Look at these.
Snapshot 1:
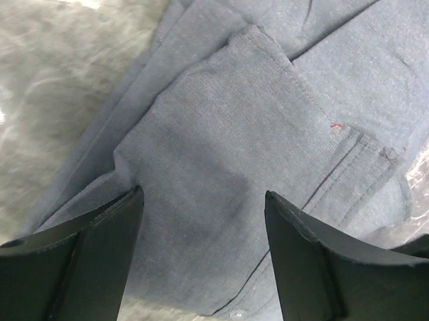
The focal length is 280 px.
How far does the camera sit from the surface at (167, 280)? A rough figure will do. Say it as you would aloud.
one hundred sixty-four millimetres
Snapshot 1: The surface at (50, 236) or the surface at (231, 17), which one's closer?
the surface at (50, 236)
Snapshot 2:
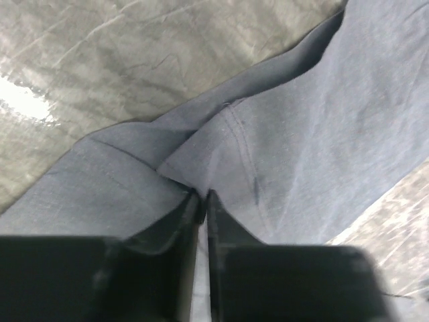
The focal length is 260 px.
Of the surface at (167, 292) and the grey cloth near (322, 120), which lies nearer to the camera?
the surface at (167, 292)
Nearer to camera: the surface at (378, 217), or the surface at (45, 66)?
the surface at (45, 66)
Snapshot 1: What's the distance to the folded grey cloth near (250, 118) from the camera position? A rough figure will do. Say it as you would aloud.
one hundred fifty millimetres
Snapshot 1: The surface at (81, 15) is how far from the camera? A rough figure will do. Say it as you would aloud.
one hundred fifteen millimetres
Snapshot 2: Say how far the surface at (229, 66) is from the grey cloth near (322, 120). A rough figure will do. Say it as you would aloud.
seventy-five millimetres
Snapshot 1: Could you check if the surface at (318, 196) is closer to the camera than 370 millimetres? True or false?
true
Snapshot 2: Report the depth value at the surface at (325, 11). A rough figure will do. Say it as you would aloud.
one hundred thirty-seven millimetres
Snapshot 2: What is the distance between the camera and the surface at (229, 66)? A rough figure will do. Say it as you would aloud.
one hundred thirty-three millimetres
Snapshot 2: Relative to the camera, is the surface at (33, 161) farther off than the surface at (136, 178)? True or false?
false
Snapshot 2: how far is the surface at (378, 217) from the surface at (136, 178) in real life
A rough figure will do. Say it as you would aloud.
two hundred forty-four millimetres
